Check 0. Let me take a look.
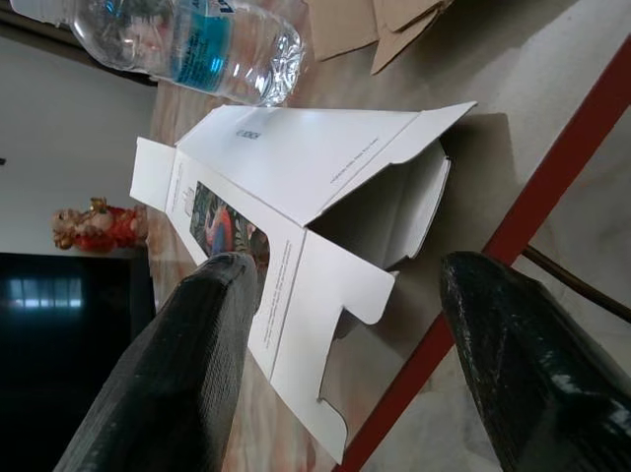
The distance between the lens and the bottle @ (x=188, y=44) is 0.208 metres.
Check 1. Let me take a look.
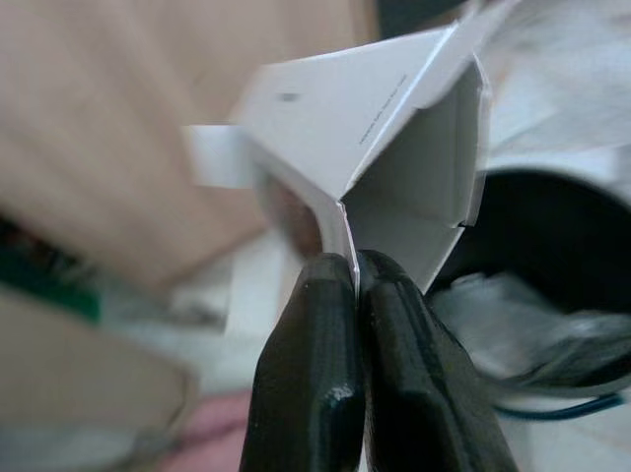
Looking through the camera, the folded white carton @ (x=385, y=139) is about 0.100 metres away.
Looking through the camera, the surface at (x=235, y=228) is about 0.808 metres away.
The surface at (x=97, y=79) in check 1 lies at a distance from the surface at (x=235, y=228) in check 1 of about 0.390 metres.
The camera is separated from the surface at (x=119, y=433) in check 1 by 0.787 metres.
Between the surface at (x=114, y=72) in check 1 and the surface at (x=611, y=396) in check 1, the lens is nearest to the surface at (x=611, y=396) in check 1.
